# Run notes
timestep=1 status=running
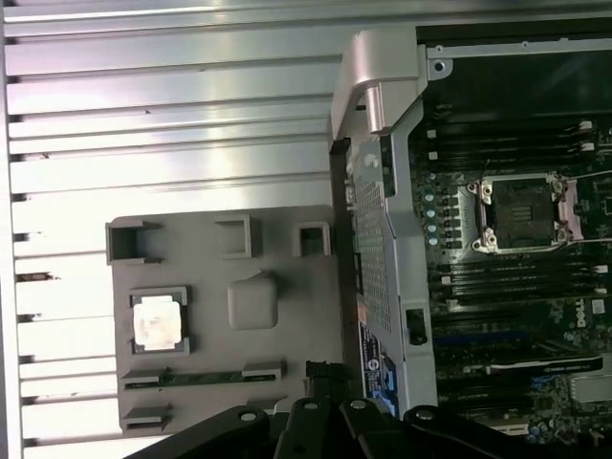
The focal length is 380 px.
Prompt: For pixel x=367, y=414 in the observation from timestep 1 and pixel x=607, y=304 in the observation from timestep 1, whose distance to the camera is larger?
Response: Pixel x=607, y=304 in the observation from timestep 1.

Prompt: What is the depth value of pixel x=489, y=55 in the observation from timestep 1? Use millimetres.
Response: 215 mm.

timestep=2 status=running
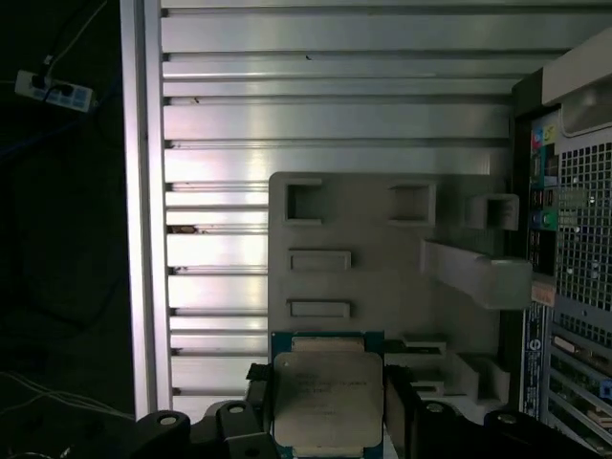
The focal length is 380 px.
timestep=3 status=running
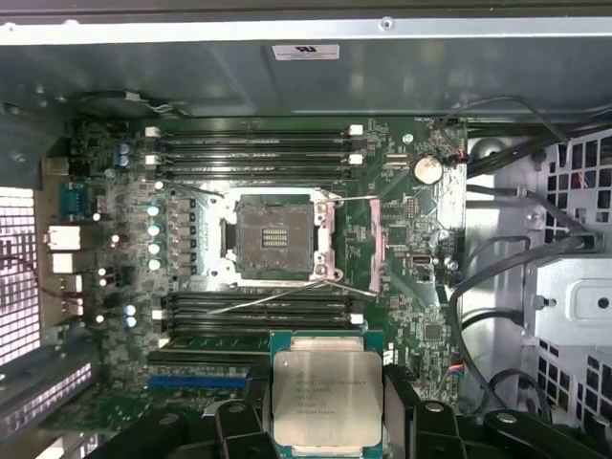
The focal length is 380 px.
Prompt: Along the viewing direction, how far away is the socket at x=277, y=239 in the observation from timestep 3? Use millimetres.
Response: 288 mm.

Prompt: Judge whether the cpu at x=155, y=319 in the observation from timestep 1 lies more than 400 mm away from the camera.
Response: No.

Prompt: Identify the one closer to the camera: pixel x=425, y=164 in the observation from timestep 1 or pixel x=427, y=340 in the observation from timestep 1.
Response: Pixel x=427, y=340 in the observation from timestep 1.

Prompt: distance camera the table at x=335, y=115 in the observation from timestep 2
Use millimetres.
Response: 345 mm.

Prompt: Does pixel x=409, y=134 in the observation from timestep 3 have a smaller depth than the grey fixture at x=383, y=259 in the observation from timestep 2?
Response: Yes.

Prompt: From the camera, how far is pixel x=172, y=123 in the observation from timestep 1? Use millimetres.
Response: 376 mm.

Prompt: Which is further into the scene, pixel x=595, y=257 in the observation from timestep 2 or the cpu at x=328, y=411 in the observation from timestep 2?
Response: Pixel x=595, y=257 in the observation from timestep 2.

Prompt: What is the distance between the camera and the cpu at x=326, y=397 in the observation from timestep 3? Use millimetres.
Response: 143 mm.

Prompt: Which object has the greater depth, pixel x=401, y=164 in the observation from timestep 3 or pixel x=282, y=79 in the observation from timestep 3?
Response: Pixel x=401, y=164 in the observation from timestep 3.

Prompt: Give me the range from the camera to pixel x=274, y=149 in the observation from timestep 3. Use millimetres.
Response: 285 mm.

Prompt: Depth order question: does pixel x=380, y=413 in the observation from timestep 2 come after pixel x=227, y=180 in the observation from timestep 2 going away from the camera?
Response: No.

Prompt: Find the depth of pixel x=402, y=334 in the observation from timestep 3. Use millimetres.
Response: 292 mm.

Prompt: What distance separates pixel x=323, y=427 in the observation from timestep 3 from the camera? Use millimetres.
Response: 144 mm.

